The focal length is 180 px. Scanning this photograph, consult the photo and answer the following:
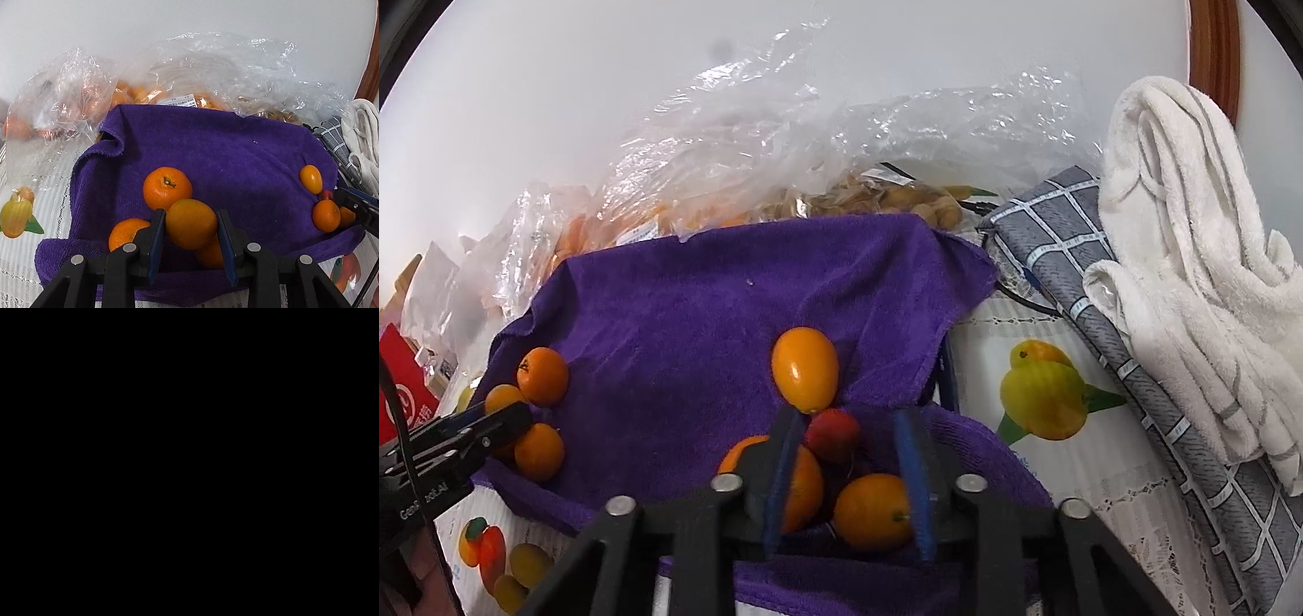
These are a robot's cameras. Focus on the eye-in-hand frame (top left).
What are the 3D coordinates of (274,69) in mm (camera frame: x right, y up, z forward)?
(156, 159, 275)

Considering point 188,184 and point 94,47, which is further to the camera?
point 94,47

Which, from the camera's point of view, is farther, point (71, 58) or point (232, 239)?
point (71, 58)

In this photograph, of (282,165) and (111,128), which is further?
(282,165)

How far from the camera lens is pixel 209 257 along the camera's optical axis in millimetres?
106

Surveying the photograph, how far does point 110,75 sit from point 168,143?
0.443 ft

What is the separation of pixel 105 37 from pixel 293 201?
0.392 meters

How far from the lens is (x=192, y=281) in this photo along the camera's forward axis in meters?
0.087

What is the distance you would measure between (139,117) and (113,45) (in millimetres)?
172

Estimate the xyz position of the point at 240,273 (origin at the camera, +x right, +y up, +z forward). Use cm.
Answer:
(2.2, -5.1, 6.2)

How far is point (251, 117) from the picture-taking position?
253 millimetres

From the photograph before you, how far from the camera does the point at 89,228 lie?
0.105m

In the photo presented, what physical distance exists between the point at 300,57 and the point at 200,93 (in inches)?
11.23

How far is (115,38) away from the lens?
0.249 metres

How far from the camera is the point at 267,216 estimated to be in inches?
6.51

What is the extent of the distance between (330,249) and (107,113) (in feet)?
0.961

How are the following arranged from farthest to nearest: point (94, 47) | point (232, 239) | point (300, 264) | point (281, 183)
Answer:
point (94, 47)
point (281, 183)
point (232, 239)
point (300, 264)

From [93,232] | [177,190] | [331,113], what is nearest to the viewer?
[93,232]

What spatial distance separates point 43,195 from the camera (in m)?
0.140

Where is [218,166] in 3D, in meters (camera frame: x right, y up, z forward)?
(0.034, -0.015, 0.208)

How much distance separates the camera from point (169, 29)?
0.257 meters

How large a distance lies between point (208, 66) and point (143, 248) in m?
0.294

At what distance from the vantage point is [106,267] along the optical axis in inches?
2.26
